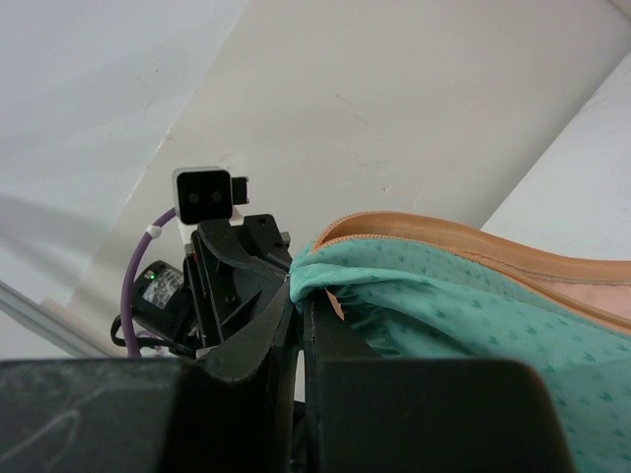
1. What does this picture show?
It shows a teal fabric item with an orange-tan zipper at my gripper, with black robotic equipment and a purple cable behind it against a pale background.
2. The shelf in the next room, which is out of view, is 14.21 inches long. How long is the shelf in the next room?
The shelf in the next room is 14.21 inches long.
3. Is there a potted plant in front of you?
No, I don't see a potted plant.
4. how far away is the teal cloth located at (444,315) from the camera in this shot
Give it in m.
Roughly 0.123 meters.
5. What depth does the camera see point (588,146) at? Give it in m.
Roughly 0.566 meters.
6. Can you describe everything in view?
My dark gripper fingers reach in from the bottom edge, next to a teal patterned fabric item with an orange-tan zipper edge. Behind it, on the left, is another black robotic device with a purple cable. The background is made up of plain white and pale grey surfaces.
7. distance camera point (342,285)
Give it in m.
Roughly 0.121 meters.
